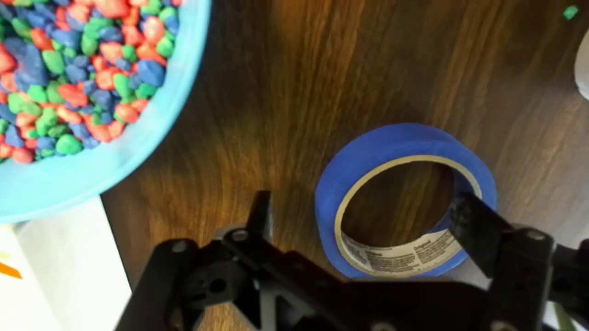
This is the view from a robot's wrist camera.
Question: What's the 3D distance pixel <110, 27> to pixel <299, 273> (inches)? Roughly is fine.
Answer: 4in.

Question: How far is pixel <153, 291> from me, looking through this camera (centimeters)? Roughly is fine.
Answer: 9cm.

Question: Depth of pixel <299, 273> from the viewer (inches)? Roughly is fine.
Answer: 3in.

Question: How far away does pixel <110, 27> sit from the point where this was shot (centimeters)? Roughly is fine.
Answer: 11cm.

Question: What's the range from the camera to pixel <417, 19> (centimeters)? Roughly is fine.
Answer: 16cm.

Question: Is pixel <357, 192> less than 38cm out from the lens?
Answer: Yes.

